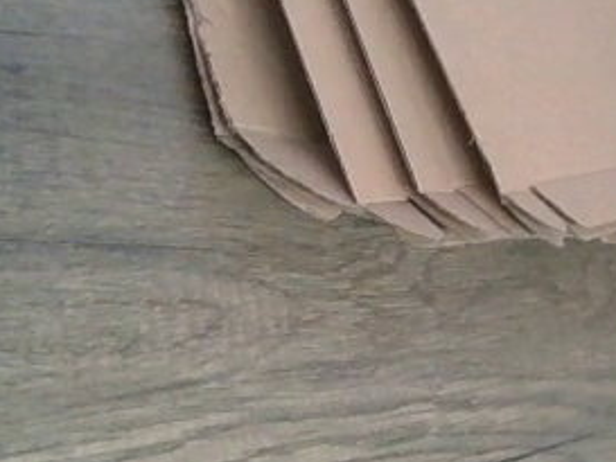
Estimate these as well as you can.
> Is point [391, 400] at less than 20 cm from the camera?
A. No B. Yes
A.
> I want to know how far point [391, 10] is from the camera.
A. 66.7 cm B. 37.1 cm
B.
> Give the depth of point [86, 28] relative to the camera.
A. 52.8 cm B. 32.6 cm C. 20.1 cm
B.
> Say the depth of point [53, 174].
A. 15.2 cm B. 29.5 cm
B.
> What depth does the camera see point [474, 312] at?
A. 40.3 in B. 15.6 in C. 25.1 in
B.
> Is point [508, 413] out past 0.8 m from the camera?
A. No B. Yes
A.
